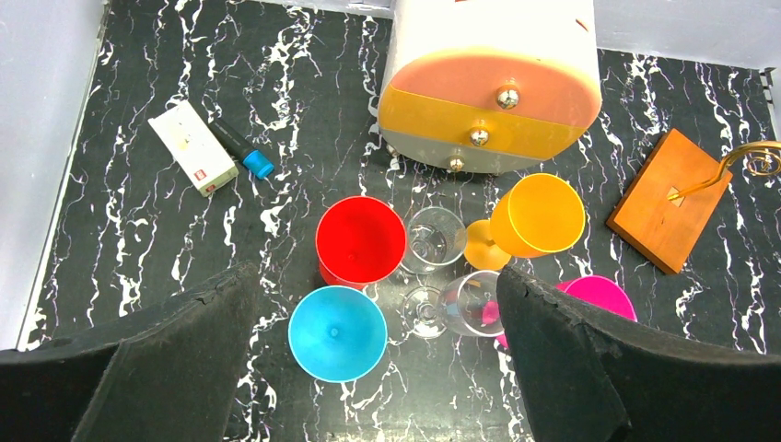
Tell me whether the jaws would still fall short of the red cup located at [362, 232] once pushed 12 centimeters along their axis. yes
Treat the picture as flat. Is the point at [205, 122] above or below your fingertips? above
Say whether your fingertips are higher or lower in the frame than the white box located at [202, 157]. lower
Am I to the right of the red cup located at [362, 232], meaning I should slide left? yes
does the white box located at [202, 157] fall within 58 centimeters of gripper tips yes
